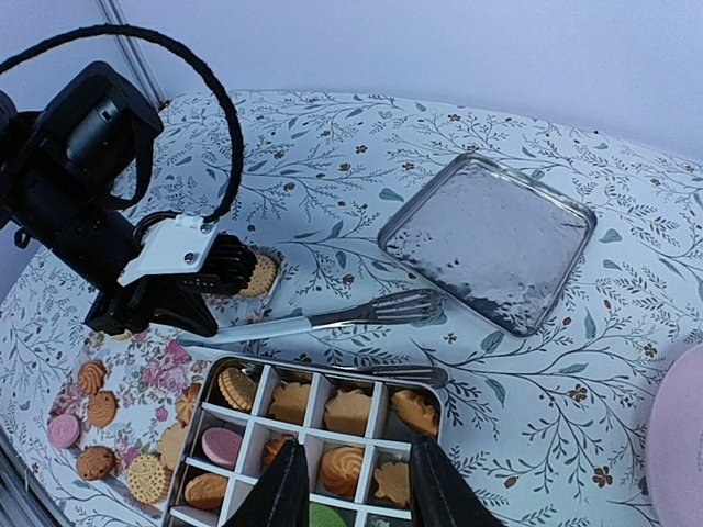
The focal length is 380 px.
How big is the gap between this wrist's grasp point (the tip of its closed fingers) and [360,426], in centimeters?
18.6

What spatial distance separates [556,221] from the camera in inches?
14.39

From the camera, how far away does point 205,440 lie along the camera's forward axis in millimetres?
249

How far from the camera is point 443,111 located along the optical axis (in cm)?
51.0

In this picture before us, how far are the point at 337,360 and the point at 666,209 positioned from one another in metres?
0.43

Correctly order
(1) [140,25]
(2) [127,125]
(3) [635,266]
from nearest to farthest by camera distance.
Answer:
(2) [127,125], (3) [635,266], (1) [140,25]

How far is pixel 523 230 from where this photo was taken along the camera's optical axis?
0.37 m

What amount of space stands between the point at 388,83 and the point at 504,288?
38.8 centimetres

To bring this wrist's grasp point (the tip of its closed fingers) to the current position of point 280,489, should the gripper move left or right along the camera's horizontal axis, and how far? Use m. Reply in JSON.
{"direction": "left", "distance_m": 0.017}

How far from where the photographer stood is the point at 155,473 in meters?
0.26

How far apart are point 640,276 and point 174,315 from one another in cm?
43.8

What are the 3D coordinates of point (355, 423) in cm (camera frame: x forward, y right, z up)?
(26.5, 0.2, -12.2)

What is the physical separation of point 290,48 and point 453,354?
53.5 cm

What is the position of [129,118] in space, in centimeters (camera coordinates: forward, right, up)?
(18.8, -13.5, 8.7)

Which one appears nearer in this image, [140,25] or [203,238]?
[203,238]

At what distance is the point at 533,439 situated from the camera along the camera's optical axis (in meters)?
0.25

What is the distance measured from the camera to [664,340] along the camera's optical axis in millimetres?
265

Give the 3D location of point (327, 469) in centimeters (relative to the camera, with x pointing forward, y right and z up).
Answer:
(23.8, -1.8, -14.8)

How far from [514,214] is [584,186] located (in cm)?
11.4

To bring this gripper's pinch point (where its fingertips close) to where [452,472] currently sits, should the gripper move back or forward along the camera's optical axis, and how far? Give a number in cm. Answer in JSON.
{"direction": "back", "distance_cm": 2.2}

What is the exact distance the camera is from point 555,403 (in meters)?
0.26

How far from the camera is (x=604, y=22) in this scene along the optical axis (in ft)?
1.09

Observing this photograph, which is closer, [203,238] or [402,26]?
[203,238]

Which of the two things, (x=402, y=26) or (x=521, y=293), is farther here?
(x=402, y=26)

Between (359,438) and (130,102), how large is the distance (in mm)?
260

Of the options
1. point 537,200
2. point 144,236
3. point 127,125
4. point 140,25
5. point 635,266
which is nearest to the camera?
point 127,125

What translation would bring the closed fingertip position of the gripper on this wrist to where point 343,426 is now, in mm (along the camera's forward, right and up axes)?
(170, -8, -72)
